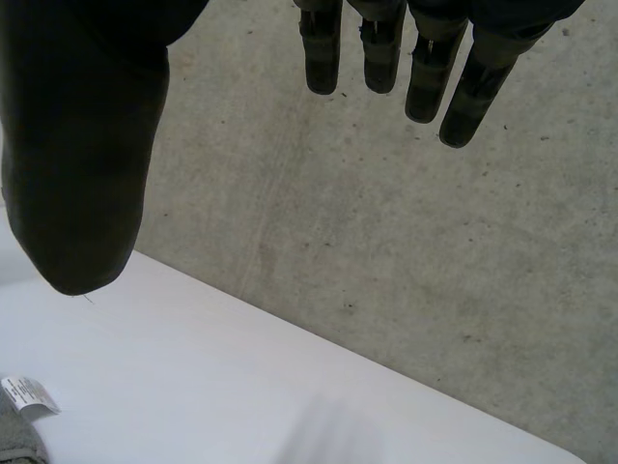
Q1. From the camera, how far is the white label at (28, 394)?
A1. I'd estimate 0.352 metres.

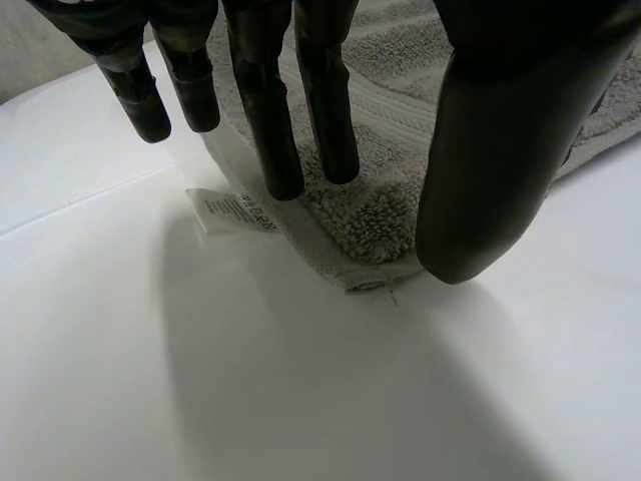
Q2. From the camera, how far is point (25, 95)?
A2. I'd estimate 0.609 metres.

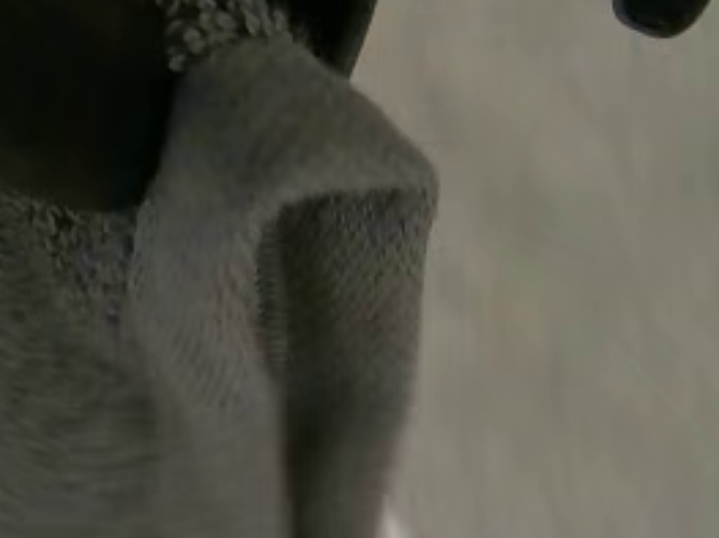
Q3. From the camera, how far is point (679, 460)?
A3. I'd estimate 0.619 metres.

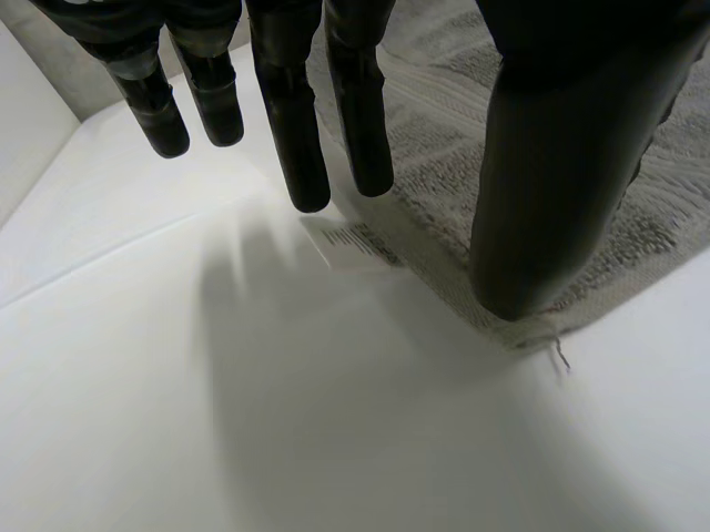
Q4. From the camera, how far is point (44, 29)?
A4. I'd estimate 0.617 metres.

